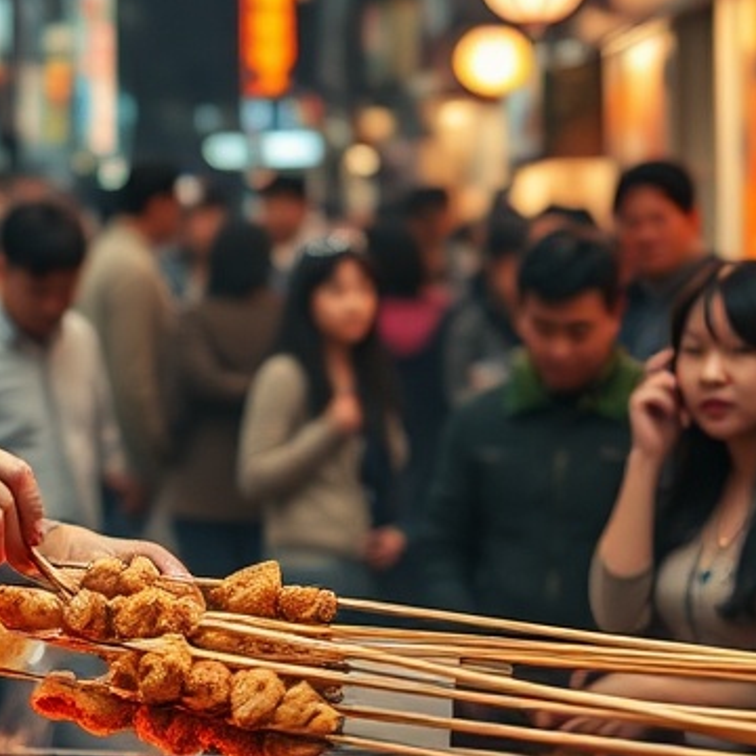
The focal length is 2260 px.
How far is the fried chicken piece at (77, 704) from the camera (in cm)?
338.1
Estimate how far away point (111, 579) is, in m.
3.404
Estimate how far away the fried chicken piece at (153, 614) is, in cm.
329.3
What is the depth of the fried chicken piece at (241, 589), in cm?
353.8
